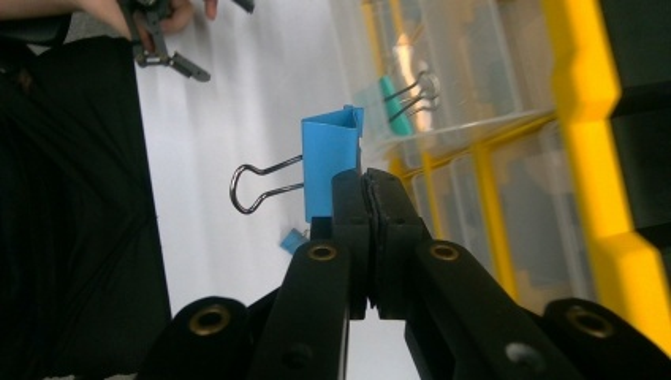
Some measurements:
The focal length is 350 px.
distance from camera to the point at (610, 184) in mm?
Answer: Approximately 156 mm
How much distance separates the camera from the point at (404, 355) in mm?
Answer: Approximately 439 mm
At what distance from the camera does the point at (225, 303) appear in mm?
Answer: Approximately 63 mm
